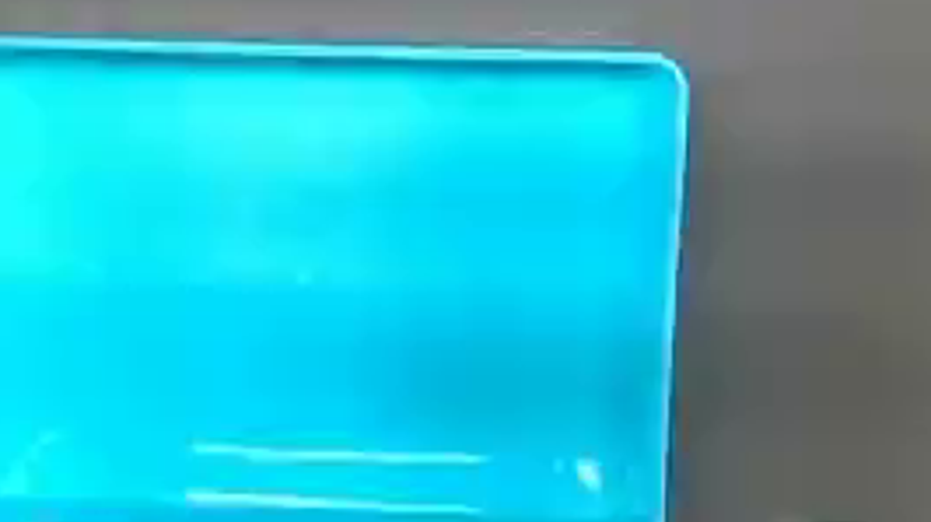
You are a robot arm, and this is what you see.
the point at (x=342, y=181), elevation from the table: 0.0 inches
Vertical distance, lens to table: 23.5 inches
